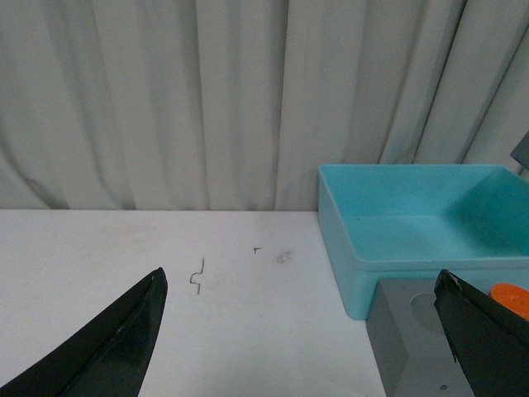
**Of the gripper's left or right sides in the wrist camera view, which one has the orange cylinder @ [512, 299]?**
right

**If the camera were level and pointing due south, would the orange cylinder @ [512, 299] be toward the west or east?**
west

